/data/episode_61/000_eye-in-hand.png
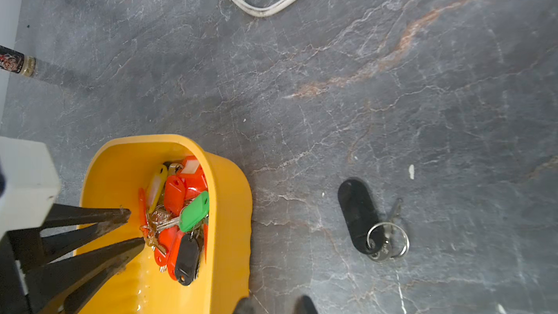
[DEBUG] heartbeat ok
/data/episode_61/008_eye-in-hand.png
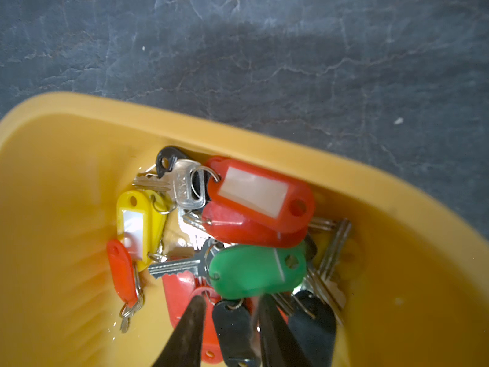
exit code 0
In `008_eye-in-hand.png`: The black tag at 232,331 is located 26 millimeters from the end effector's fingertips.
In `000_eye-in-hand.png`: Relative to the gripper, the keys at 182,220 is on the left.
